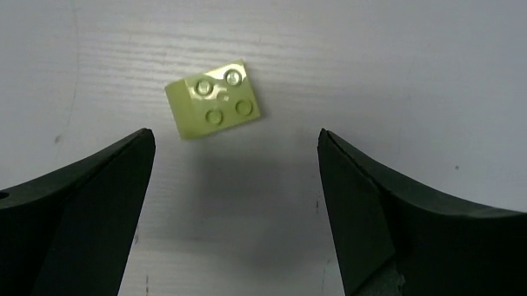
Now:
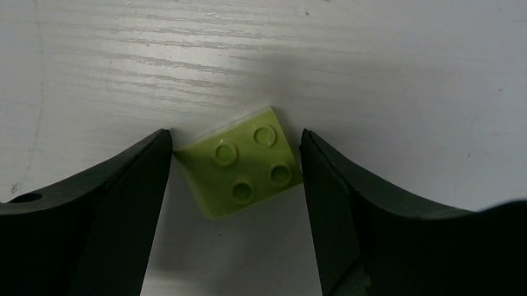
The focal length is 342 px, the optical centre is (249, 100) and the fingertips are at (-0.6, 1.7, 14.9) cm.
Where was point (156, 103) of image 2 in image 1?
[167, 67]
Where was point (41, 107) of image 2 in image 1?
[77, 74]
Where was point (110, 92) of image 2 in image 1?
[130, 60]
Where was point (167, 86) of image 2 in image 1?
[173, 54]
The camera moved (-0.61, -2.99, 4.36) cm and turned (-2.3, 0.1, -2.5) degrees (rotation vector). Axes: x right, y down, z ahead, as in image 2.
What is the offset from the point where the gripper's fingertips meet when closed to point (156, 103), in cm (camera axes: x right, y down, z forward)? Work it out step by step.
In image 1: (167, 67)
Lens distortion: small
With the camera's turn undone = (167, 67) rotated by (2.3, -0.1, 2.5) degrees = (168, 49)
Parallax in y = 49 − 103 = -54 px
Pixels from centre = 49 − 100 = -51 px
Depth = (focal length × move down − pixels from centre × move ahead) / parallax = (342 × (-2.99) − (-51) × 4.36) / (-54) = (-1022.58 − (-222.36)) / (-54) = -800.22 / (-54) = 14.8 cm
Right of the camera = (x − centre x) × depth / focal length = (156 − 249) × 14.8 / 342 = -4.0 cm
Down from the camera = (y − centre y) × depth / focal length = (103 − 100) × 14.8 / 342 = 0.1 cm
From the fingertips = (right, down, depth) − fingertips = (-4.0, 0.1, 14.8) − (-0.6, 1.7, 14.9) = (-3.4, -1.6, -0.1) cm
Between the fingers? maybe
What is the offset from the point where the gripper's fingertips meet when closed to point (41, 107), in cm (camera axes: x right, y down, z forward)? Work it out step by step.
In image 1: (77, 74)
Lens distortion: small
With the camera's turn undone = (77, 74) rotated by (2.3, -0.1, 2.5) degrees = (77, 53)
Parallax in y = 53 − 107 = -54 px
Pixels from centre = 53 − 100 = -47 px
Depth = (focal length × move down − pixels from centre × move ahead) / parallax = (342 × (-2.99) − (-47) × 4.36) / (-54) = (-1022.58 − (-204.92)) / (-54) = -817.66 / (-54) = 15.1 cm
Right of the camera = (x − centre x) × depth / focal length = (41 − 249) × 15.1 / 342 = -9.2 cm
Down from the camera = (y − centre y) × depth / focal length = (107 − 100) × 15.1 / 342 = 0.3 cm
From the fingertips = (right, down, depth) − fingertips = (-9.2, 0.3, 15.1) − (-0.6, 1.7, 14.9) = (-8.6, -1.4, 0.2) cm
Between the fingers? no
